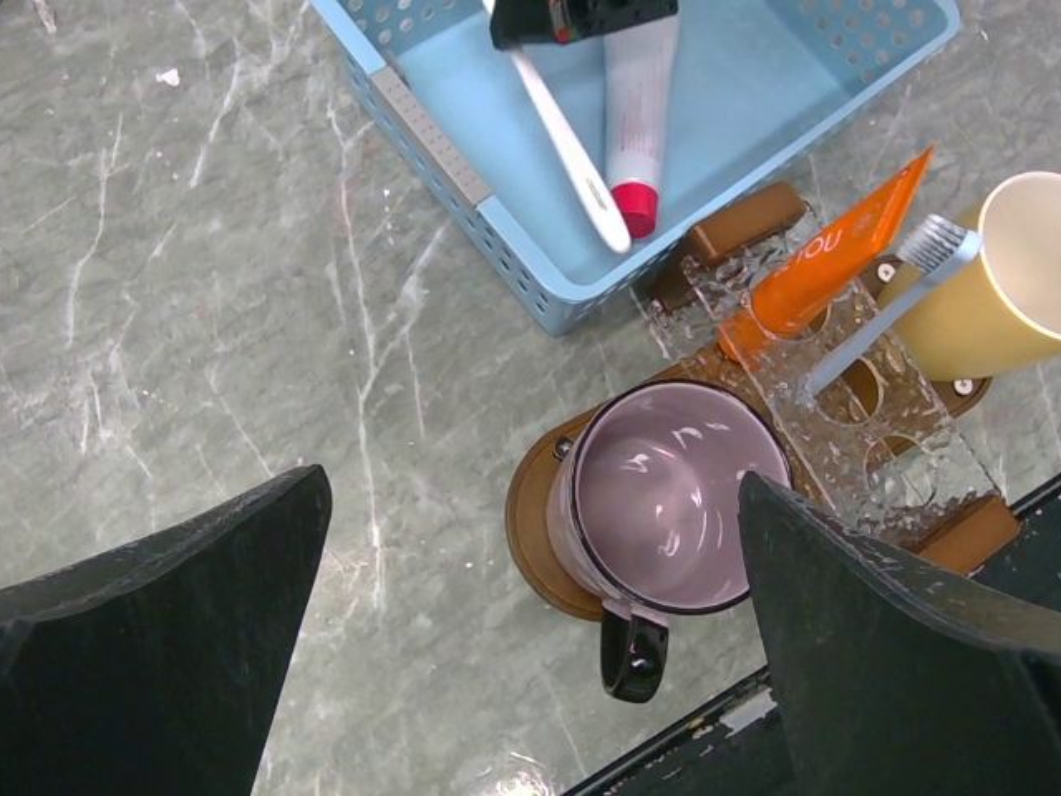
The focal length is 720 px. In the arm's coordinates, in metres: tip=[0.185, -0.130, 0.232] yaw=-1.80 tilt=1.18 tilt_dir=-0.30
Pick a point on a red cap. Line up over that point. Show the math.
Red cap: pixel (637, 198)
Spot straight below the gripper: (466, 561)
Offset right in the image: about 0.079 m
Offset up in the image: about 0.193 m
Image right, in the arm's axes = (cos(yaw), sin(yaw)) = (cos(-1.80), sin(-1.80)) = (-0.227, -0.974)
Image up, in the arm's axes = (-sin(yaw), cos(yaw)) = (0.974, -0.227)
Move = offset right * image right + offset up * image up = 0.079 * (-0.227, -0.974) + 0.193 * (0.974, -0.227) = (0.170, -0.121) m
Target = tip + move = (0.185, -0.130) + (0.170, -0.121) = (0.355, -0.251) m
Distance to move = sqrt(0.170^2 + (-0.121)^2) = 0.209 m
Lined up before the move (within 0.02 m)? 0.209 >= 0.02, so no
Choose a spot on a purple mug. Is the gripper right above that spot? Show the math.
Purple mug: pixel (672, 443)
Spot straight below the gripper: (466, 561)
Offset right in the image: about 0.089 m
Offset up in the image: about 0.053 m
Image right, in the arm's axes = (cos(yaw), sin(yaw)) = (cos(-1.80), sin(-1.80)) = (-0.227, -0.974)
Image up, in the arm's axes = (-sin(yaw), cos(yaw)) = (0.974, -0.227)
Move = offset right * image right + offset up * image up = 0.089 * (-0.227, -0.974) + 0.053 * (0.974, -0.227) = (0.031, -0.099) m
Target = tip + move = (0.185, -0.130) + (0.031, -0.099) = (0.216, -0.229) m
Distance to move = sqrt(0.031^2 + (-0.099)^2) = 0.104 m
Lined up (within 0.02 m)? 0.104 >= 0.02, so no
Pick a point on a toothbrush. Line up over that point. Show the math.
Toothbrush: pixel (589, 186)
Spot straight below the gripper: (466, 561)
Offset right in the image: about 0.051 m
Offset up in the image: about 0.188 m
Image right, in the arm's axes = (cos(yaw), sin(yaw)) = (cos(-1.80), sin(-1.80)) = (-0.227, -0.974)
Image up, in the arm's axes = (-sin(yaw), cos(yaw)) = (0.974, -0.227)
Move = offset right * image right + offset up * image up = 0.051 * (-0.227, -0.974) + 0.188 * (0.974, -0.227) = (0.172, -0.092) m
Target = tip + move = (0.185, -0.130) + (0.172, -0.092) = (0.357, -0.222) m
Distance to move = sqrt(0.172^2 + (-0.092)^2) = 0.195 m
Lined up before the move (within 0.02 m)? 0.195 >= 0.02, so no
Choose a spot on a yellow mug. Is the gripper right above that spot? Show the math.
Yellow mug: pixel (1043, 297)
Spot straight below the gripper: (466, 561)
Offset right in the image: about 0.265 m
Offset up in the image: about 0.124 m
Image right, in the arm's axes = (cos(yaw), sin(yaw)) = (cos(-1.80), sin(-1.80)) = (-0.227, -0.974)
Image up, in the arm's axes = (-sin(yaw), cos(yaw)) = (0.974, -0.227)
Move = offset right * image right + offset up * image up = 0.265 * (-0.227, -0.974) + 0.124 * (0.974, -0.227) = (0.061, -0.286) m
Target = tip + move = (0.185, -0.130) + (0.061, -0.286) = (0.246, -0.416) m
Distance to move = sqrt(0.061^2 + (-0.286)^2) = 0.292 m
Lined up (within 0.02 m)? 0.292 >= 0.02, so no
